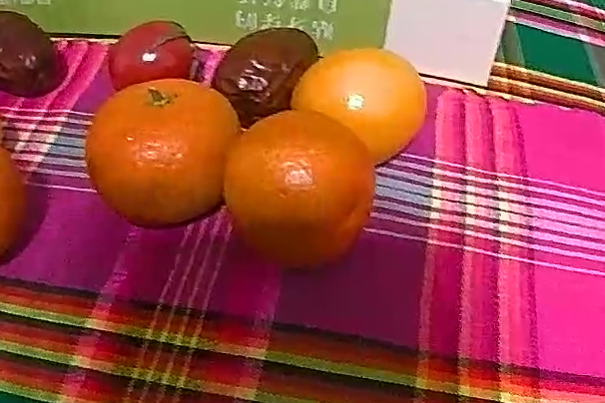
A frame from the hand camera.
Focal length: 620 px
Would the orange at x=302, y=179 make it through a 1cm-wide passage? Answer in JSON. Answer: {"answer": false}
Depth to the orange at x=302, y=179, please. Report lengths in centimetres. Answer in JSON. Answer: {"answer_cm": 12.9}
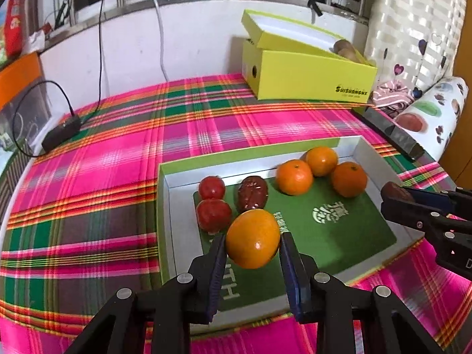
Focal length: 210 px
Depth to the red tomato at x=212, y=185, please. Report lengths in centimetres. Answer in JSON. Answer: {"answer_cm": 18.5}
